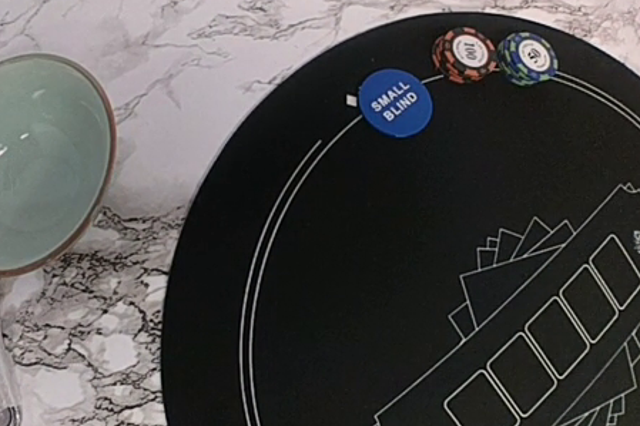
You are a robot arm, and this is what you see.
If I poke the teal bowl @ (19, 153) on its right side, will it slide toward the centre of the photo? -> No.
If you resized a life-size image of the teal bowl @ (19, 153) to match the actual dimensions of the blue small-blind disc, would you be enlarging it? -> No.
